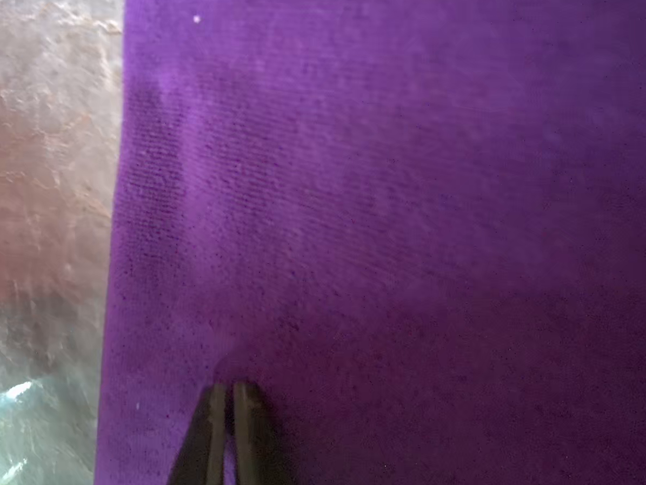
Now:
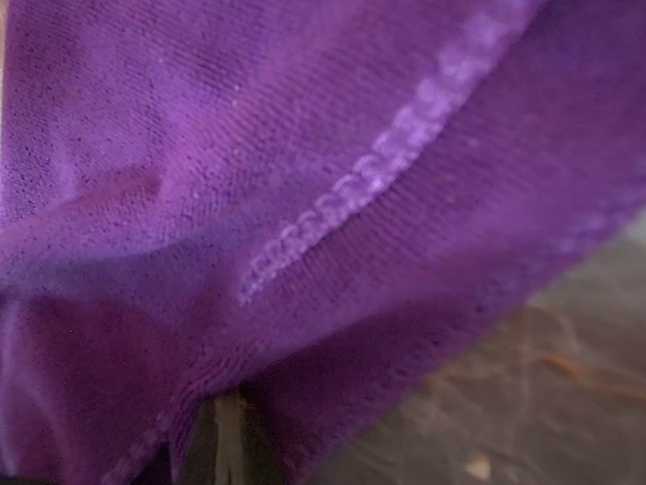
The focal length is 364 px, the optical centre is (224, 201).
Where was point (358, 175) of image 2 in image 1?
out of view
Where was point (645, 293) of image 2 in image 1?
out of view
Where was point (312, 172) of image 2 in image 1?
out of view
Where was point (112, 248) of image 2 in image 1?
out of view
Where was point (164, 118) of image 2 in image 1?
out of view
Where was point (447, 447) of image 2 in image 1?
out of view
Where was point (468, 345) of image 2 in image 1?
out of view
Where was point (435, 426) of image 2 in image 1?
out of view
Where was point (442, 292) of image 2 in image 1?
out of view
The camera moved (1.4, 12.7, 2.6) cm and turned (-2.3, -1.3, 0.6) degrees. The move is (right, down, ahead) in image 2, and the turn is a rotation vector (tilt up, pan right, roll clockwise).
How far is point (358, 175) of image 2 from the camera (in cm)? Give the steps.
In image 1: out of view, so can't triangulate
Estimated depth ≈ 6.6 cm
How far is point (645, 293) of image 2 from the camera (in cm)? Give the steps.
In image 1: out of view, so can't triangulate
Estimated depth ≈ 5.0 cm
